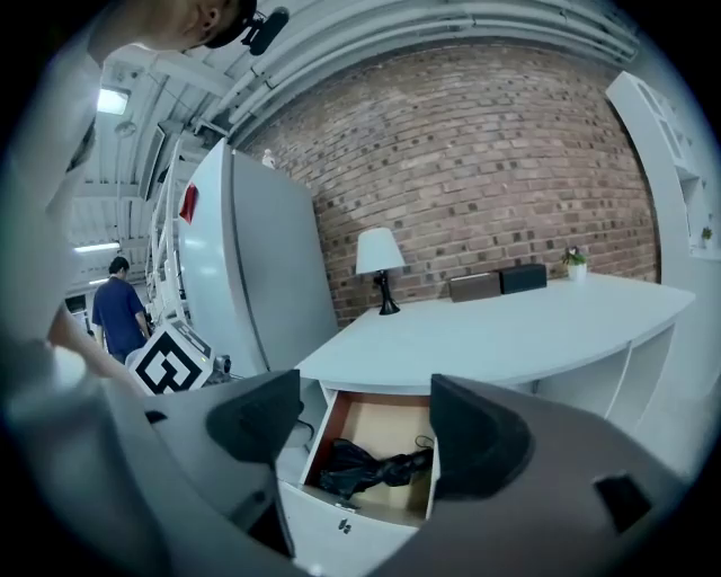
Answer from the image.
Could you tell me how far apart the spot at [303, 219] and the spot at [412, 409] really are (millimetres)? Number only.
912
Which sits closer to the camera, the spot at [328, 310] or the spot at [444, 393], in this frame?
spot at [444, 393]
Checking: how far is the red brick wall seen at [483, 169] from my camera right now (millimetres)? Number only.
610
Estimate, in the real 3D scene, the distance from the red brick wall seen at [483, 169] to the spot at [328, 310]. (in millimetres) Number only.
1062
Along the viewing direction, how far away is the spot at [443, 219] (millimetres)? Number only.
727
Camera-to-spot at [412, 409] range (millimetres)? Number only.
425
Looking at this photo, what's the depth of the spot at [339, 342] (millimetres)? Number only.
527
how far between the spot at [339, 342] and the spot at [444, 393]
(in millimetres) Number only.
489
